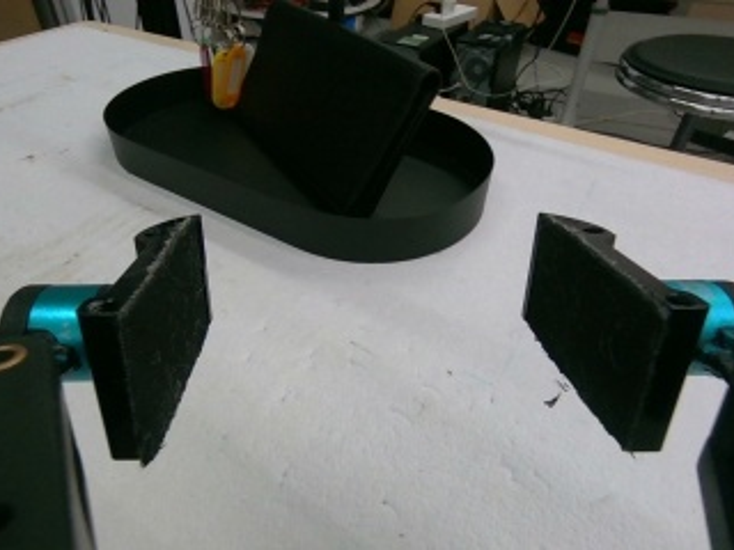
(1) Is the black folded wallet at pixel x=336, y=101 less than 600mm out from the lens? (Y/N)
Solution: Y.
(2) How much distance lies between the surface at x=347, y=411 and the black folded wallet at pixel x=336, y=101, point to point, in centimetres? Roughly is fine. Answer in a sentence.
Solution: The estimated distance from the black folded wallet at pixel x=336, y=101 to the surface at x=347, y=411 is 20cm.
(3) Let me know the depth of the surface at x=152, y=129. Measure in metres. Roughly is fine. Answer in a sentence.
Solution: The distance between the lens and the surface at x=152, y=129 is 0.39m.
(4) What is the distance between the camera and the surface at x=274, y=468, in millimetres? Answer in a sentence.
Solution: In camera coordinates, the surface at x=274, y=468 has a depth of 184mm.
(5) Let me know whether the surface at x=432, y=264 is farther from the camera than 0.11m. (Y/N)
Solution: Y.
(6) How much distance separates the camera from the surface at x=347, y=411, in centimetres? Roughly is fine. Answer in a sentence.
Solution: The range from the camera to the surface at x=347, y=411 is 20cm.
